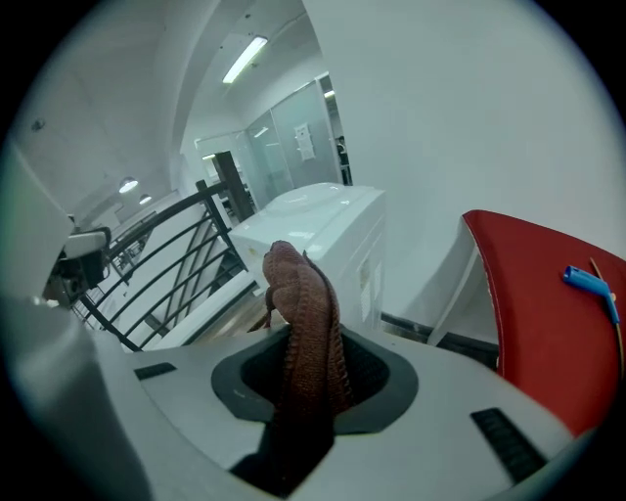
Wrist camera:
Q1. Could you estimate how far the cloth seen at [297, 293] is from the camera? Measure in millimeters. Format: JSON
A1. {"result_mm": 95}

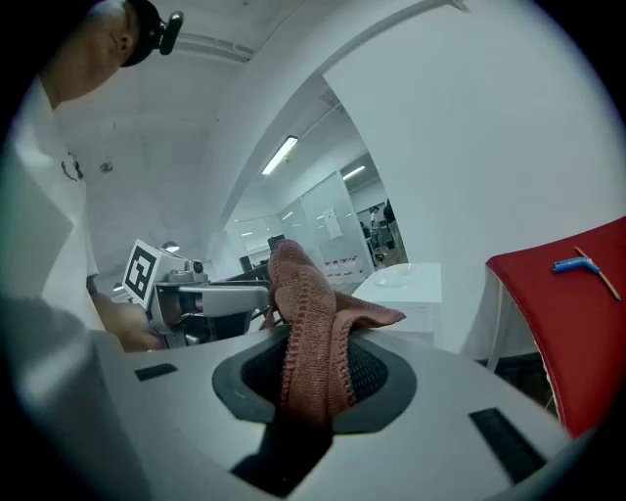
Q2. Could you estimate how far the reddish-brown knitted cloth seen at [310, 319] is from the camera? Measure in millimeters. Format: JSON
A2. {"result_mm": 81}

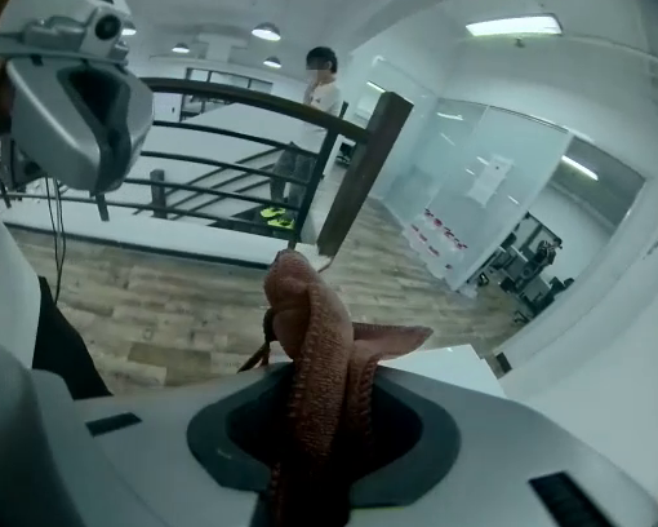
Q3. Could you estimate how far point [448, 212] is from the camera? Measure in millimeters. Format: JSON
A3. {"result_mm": 2511}

